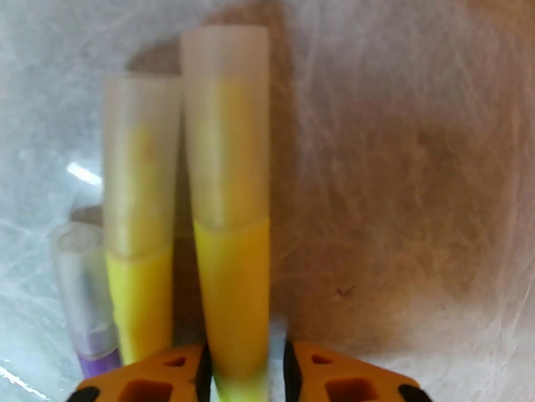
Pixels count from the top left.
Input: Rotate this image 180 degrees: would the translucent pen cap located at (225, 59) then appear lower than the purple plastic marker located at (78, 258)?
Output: yes
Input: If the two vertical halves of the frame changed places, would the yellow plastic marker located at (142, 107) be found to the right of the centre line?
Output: yes
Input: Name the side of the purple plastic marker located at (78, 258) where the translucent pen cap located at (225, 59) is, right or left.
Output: right
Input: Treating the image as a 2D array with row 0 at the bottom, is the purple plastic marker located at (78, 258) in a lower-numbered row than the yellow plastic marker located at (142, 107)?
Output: yes
